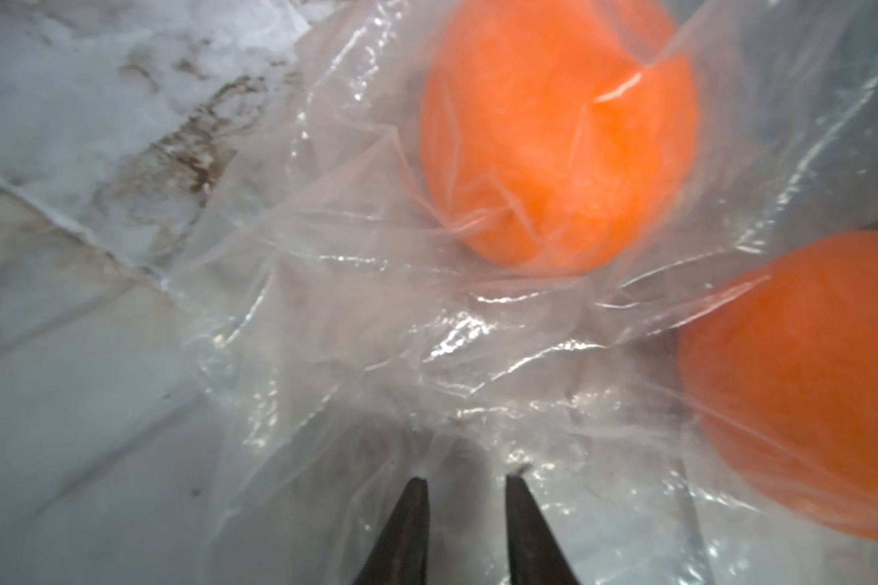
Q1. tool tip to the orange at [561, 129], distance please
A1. 9.2 cm

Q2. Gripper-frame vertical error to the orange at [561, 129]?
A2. 8.7 cm up

